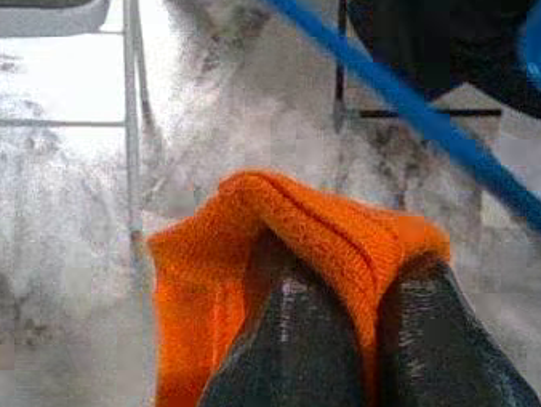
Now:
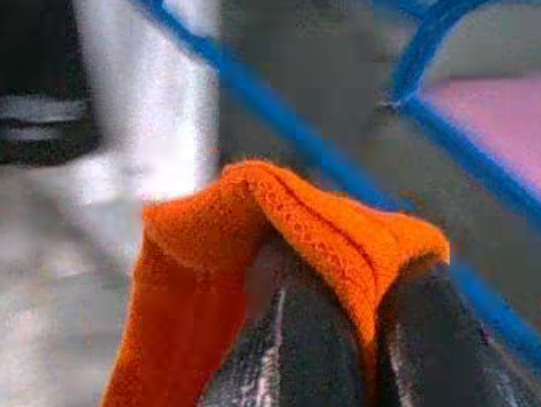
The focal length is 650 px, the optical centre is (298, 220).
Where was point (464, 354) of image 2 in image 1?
on the gripper
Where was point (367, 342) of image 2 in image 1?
on the gripper
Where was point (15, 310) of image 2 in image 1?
hidden
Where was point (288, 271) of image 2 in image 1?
on the gripper
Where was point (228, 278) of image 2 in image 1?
on the gripper
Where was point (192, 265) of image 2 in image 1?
on the gripper
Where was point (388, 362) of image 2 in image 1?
on the gripper
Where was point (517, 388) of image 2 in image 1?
on the gripper
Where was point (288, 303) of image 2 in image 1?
on the gripper
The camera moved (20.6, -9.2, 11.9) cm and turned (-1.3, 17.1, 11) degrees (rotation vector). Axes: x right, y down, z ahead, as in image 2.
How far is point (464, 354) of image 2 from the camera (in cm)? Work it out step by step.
In image 1: it moves with the camera, so can't triangulate
Depth ≈ 6.3 cm
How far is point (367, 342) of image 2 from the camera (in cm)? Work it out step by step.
In image 1: it moves with the camera, so can't triangulate
Depth ≈ 6.8 cm
